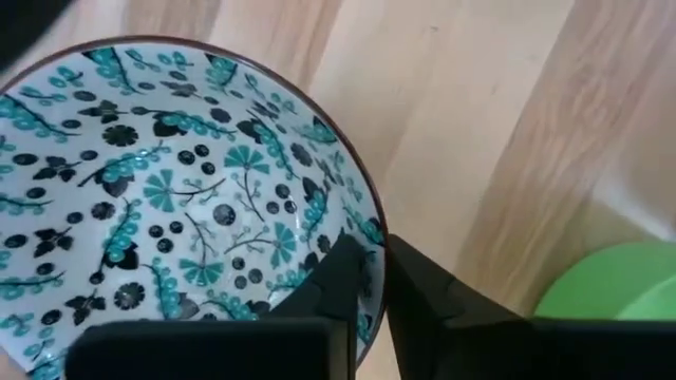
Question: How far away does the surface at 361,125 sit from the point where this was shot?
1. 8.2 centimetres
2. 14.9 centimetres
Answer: 2.

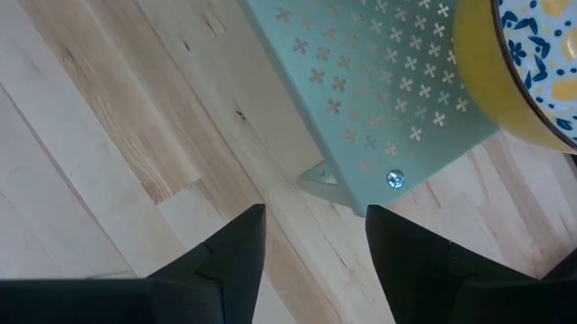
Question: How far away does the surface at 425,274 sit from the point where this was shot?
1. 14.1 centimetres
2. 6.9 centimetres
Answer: 2.

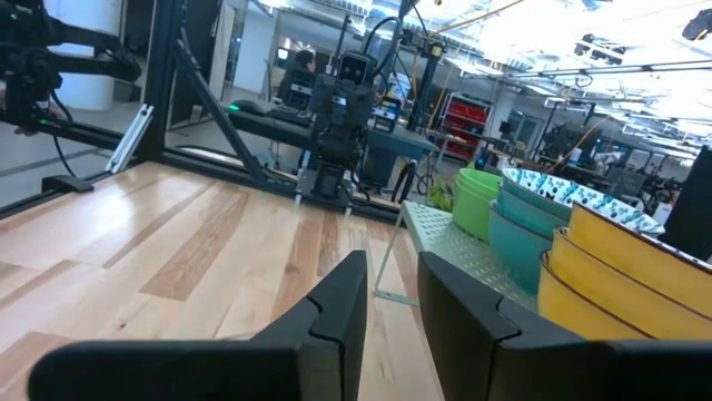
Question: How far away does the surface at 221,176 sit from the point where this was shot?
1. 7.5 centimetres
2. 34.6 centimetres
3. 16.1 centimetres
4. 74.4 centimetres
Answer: 4.

